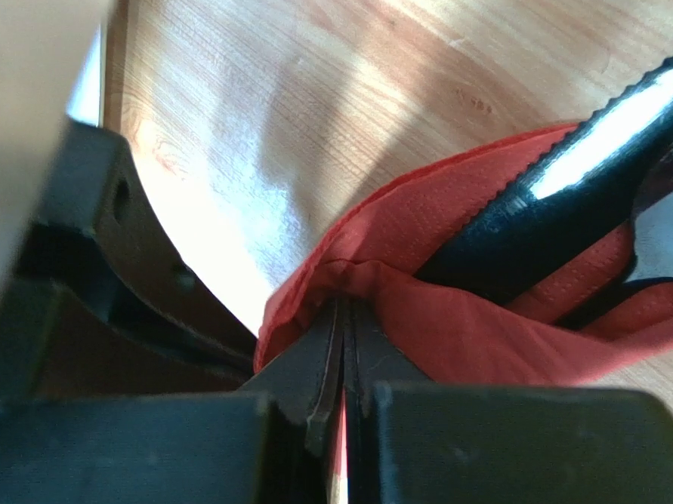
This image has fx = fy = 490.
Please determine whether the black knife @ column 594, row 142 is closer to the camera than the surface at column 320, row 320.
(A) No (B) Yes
B
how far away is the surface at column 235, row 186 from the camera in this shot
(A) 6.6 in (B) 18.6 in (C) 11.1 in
A
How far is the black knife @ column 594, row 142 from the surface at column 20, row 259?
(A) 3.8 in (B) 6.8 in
A
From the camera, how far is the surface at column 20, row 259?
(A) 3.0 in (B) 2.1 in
A
